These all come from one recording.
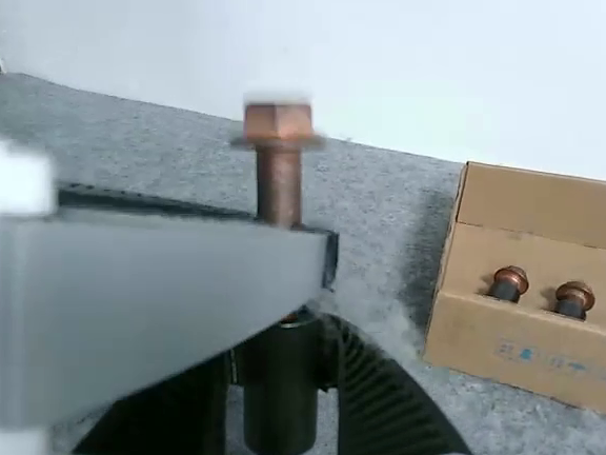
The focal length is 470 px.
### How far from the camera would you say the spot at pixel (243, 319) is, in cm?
About 7.9 centimetres

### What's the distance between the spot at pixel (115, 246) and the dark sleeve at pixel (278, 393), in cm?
About 6.6 centimetres

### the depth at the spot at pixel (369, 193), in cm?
About 40.4 centimetres

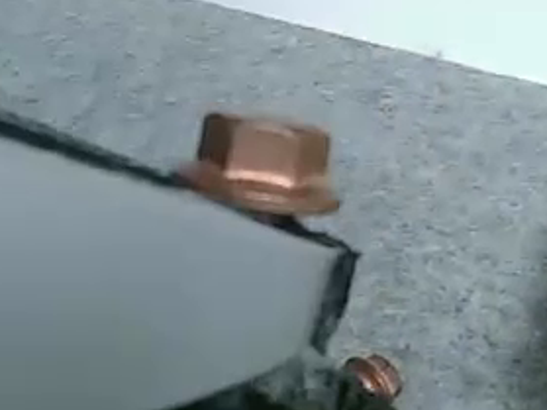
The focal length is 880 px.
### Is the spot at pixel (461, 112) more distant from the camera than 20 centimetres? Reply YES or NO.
YES

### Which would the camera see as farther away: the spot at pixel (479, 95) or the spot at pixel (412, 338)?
The spot at pixel (479, 95)

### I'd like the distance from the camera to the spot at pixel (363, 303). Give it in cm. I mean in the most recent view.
About 31.9 centimetres

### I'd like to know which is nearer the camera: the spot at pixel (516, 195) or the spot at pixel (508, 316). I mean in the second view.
The spot at pixel (508, 316)

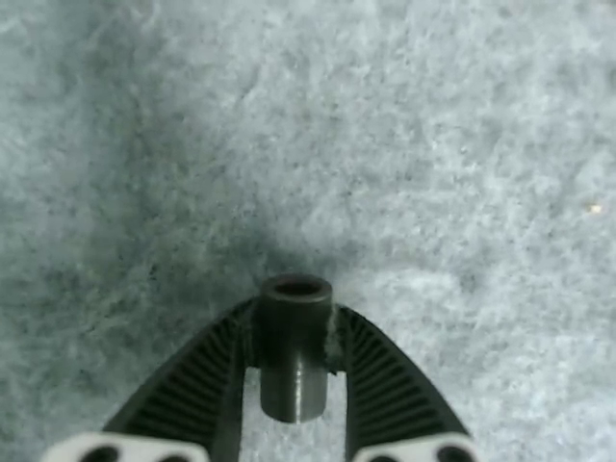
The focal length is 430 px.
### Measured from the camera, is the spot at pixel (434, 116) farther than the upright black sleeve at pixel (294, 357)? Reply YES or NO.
YES

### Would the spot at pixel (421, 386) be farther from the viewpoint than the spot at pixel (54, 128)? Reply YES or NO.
NO

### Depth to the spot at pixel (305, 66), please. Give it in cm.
About 13.2 centimetres

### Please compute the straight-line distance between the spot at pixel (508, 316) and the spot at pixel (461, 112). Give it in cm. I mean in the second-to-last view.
About 15.2 centimetres

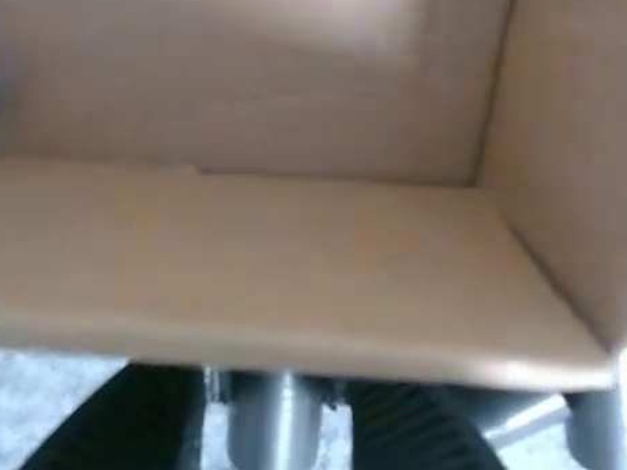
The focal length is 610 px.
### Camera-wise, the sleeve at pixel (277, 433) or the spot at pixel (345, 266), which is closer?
The spot at pixel (345, 266)

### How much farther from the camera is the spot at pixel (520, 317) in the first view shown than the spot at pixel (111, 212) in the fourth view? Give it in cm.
14.2 centimetres

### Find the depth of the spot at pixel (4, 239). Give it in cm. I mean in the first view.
About 4.7 centimetres

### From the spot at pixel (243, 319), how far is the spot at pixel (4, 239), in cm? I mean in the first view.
About 4.0 centimetres

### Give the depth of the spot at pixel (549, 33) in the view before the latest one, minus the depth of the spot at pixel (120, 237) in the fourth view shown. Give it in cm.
6.1 centimetres

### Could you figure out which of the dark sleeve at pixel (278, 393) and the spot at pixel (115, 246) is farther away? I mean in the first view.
The dark sleeve at pixel (278, 393)

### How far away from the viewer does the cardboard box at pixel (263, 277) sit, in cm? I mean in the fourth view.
About 6.4 centimetres

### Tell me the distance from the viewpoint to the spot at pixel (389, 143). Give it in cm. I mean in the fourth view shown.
About 8.9 centimetres

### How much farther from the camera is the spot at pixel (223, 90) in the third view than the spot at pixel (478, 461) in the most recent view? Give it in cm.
4.8 centimetres

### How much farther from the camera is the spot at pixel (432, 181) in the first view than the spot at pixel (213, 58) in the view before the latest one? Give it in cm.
28.3 centimetres

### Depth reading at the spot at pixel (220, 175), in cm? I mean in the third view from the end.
About 10.0 centimetres

